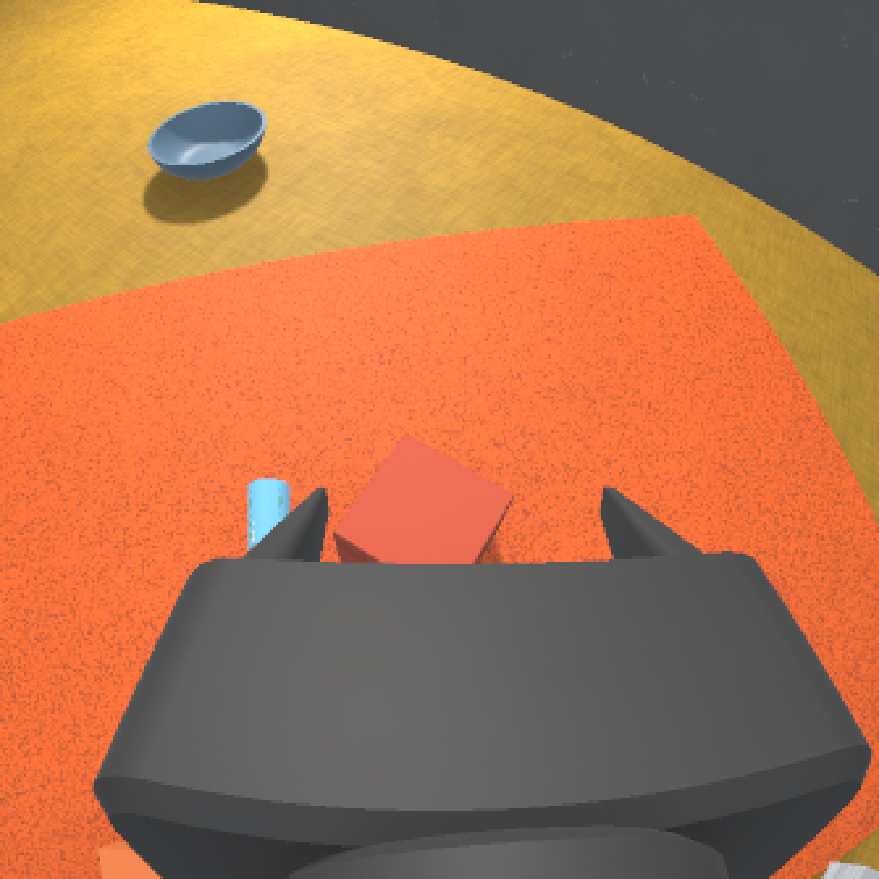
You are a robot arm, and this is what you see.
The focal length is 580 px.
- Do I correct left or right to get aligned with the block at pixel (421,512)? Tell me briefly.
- With the gripper as reference, the block at pixel (421,512) sits to the left.
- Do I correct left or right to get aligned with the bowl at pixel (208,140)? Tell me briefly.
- With the gripper as reference, the bowl at pixel (208,140) sits to the left.
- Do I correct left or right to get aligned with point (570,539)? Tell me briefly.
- With the gripper as reference, point (570,539) sits to the right.
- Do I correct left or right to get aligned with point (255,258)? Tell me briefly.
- With the gripper as reference, point (255,258) sits to the left.
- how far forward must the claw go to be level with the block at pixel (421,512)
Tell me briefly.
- The axial distance from the jaws to the block at pixel (421,512) is 2.4 cm.
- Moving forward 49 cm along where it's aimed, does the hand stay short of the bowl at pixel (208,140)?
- Nope.
